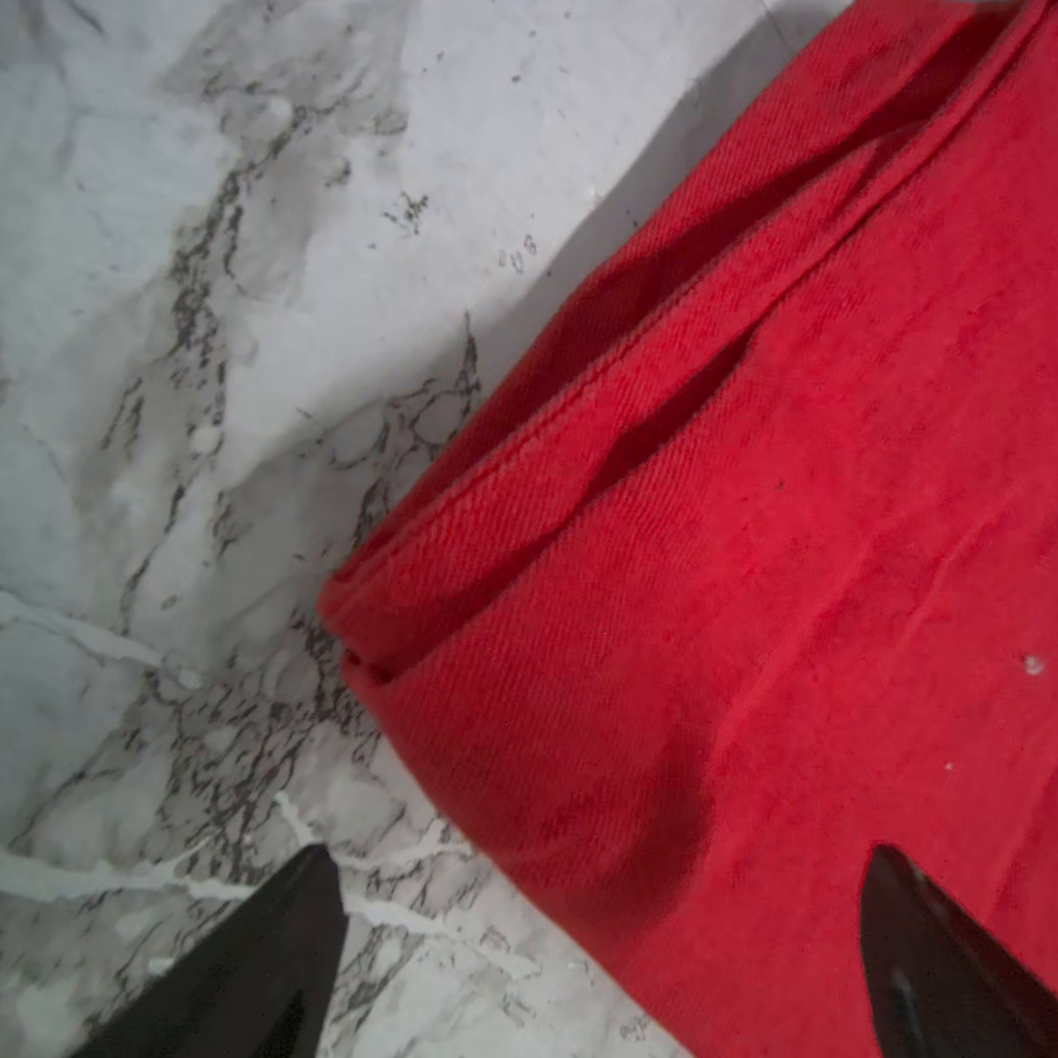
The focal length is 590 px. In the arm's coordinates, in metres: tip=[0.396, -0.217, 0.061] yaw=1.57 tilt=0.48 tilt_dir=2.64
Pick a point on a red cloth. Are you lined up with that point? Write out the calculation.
Red cloth: at (909, 533)
Going straight down, the gripper lands at: (575, 840)
Error right in the image ~ 0.093 m
Error up in the image ~ 0.048 m
Image right, in the arm's axes = (cos(yaw), sin(yaw)) = (cos(1.57), sin(1.57)) = (0.001, 1.000)
Image up, in the arm's axes = (-sin(yaw), cos(yaw)) = (-1.000, 0.001)
Move = error right * image right + error up * image up = 0.093 * (0.001, 1.000) + 0.048 * (-1.000, 0.001) = (-0.048, 0.093) m
New position = tip + move = (0.396, -0.217) + (-0.048, 0.093) = (0.348, -0.124) m
Distance to move = sqrt((-0.048)**2 + 0.093**2) = 0.105 m
Lined up (within 0.02 m)? 0.105 >= 0.02, so no
